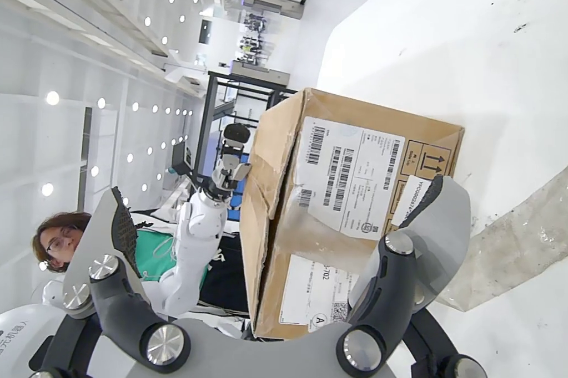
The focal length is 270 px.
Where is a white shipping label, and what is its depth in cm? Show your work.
Position in the image: (347, 168)
Endpoints: (333, 228), (355, 126)
Size in pixels = √((355 − 333)² + (228 − 126)²) = 104 px
Real size ≈ 9.5 cm
Distance from the camera = focal length × real size ÷ size in pixels = 270 × 9.5 ÷ 104 = 24.7 cm
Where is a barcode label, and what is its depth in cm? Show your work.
Position in the image: (318, 131)
Endpoints: (312, 164), (319, 126)
Size in pixels = √((319 − 312)² + (164 − 126)²) = 39 px
Real size ≈ 3.3 cm
Distance from the camera = focal length × real size ÷ size in pixels = 270 × 3.3 ÷ 39 = 22.8 cm
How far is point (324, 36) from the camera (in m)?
3.060
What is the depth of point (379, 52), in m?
0.428
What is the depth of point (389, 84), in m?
0.383
